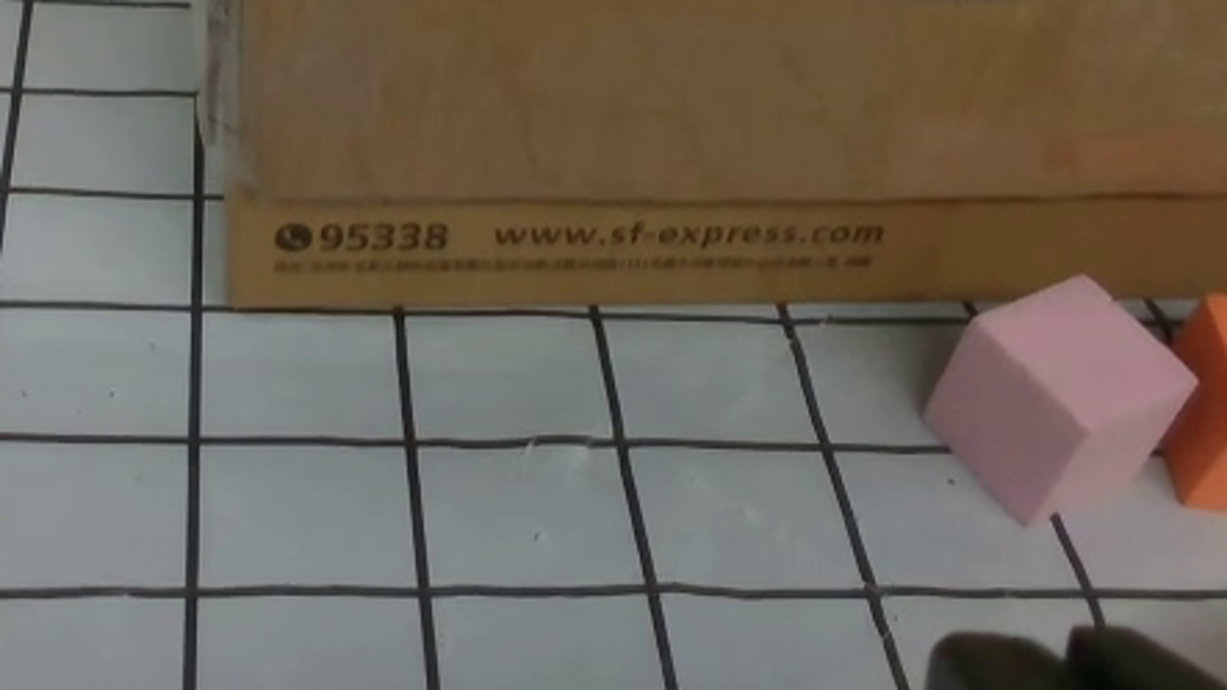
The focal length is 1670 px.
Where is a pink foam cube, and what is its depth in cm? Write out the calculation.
Position in the image: (1056, 400)
Opposite edges: (977, 318), (1134, 475)
Size in the image = √((1134 - 977)² + (475 - 318)²) = 222 px
Physical size ≈ 5.1 cm
Distance from the camera = focal length × physical size / size in the image = 1670 × 5.1 / 222 = 38.4 cm
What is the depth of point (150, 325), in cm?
40.0
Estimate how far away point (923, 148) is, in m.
0.377
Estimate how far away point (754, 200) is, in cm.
38.8
